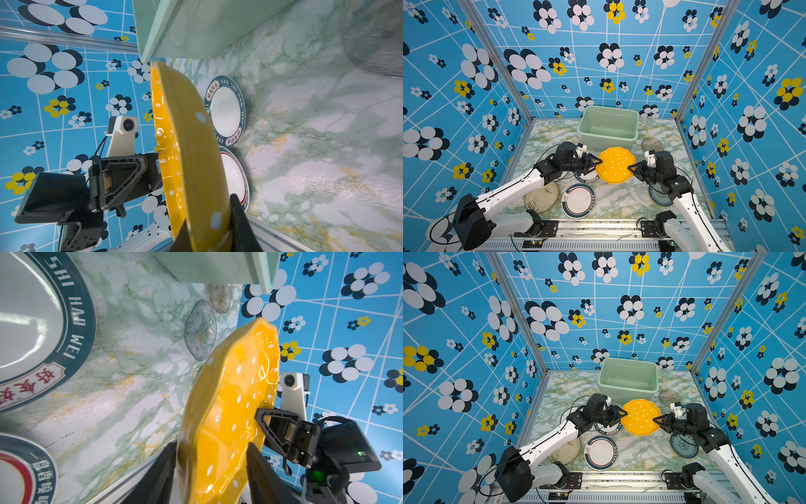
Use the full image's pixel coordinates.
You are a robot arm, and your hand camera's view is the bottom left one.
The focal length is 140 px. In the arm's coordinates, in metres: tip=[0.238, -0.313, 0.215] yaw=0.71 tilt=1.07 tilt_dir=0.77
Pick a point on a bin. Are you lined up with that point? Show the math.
Bin: pixel (217, 267)
Where the gripper would land if it went straight down: (72, 380)
Error right in the picture ≈ 0.184 m
Error up in the picture ≈ 0.134 m
Picture right, in the arm's axes = (cos(yaw), sin(yaw)) = (cos(0.71), sin(0.71)) = (0.758, 0.652)
Picture up, in the arm's axes = (-sin(yaw), cos(yaw)) = (-0.652, 0.758)
Move = error right × picture right + error up × picture up = 0.184 × (0.758, 0.652) + 0.134 × (-0.652, 0.758) = (0.052, 0.222) m
New position = tip + move = (0.238, -0.313) + (0.052, 0.222) = (0.290, -0.091) m
Length of the move = √(0.052² + 0.222²) = 0.228 m
Lined up (within 0.02 m)? 0.228 ≥ 0.02, so no
